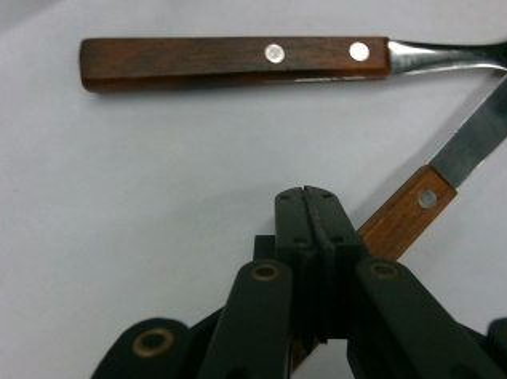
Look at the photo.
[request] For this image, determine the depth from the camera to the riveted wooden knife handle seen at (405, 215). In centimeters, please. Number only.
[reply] 9.6
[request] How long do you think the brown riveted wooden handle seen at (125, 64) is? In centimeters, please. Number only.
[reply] 9.7
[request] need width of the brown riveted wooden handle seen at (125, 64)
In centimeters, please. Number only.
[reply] 1.4
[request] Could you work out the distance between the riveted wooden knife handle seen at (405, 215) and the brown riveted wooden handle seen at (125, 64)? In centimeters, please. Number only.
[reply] 9.6
